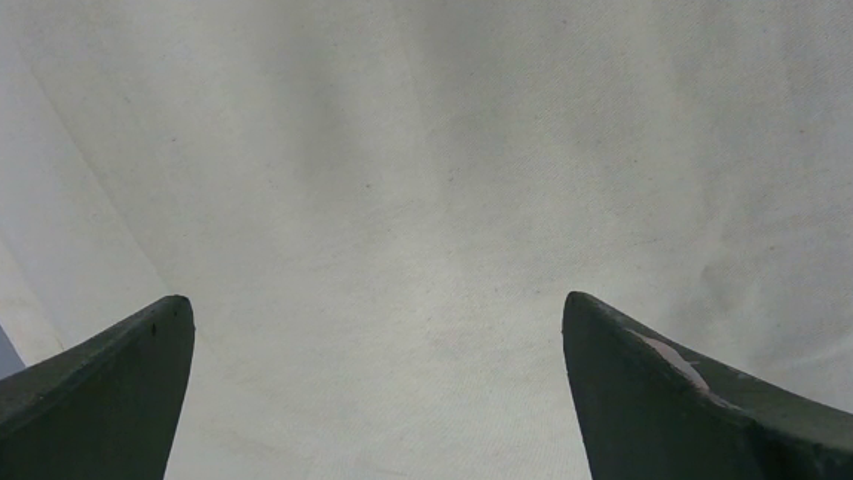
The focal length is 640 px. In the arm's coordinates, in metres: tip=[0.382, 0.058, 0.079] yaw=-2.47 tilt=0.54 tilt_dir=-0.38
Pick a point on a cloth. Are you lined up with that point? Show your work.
Cloth: pixel (370, 104)
Going straight down, the gripper lands at: (433, 209)
Error right in the picture ≈ -0.020 m
Error up in the picture ≈ 0.033 m
Picture right, in the arm's axes = (cos(yaw), sin(yaw)) = (cos(-2.47), sin(-2.47)) = (-0.783, -0.622)
Picture up, in the arm's axes = (-sin(yaw), cos(yaw)) = (0.622, -0.783)
Move = error right · picture right + error up · picture up = -0.020 · (-0.783, -0.622) + 0.033 · (0.622, -0.783) = (0.036, -0.013) m
Goal = tip + move = (0.382, 0.058) + (0.036, -0.013) = (0.418, 0.045) m
Length of the move = √(0.036² + (-0.013)²) = 0.038 m
Lined up (within 0.02 m)? 0.038 ≥ 0.02, so no
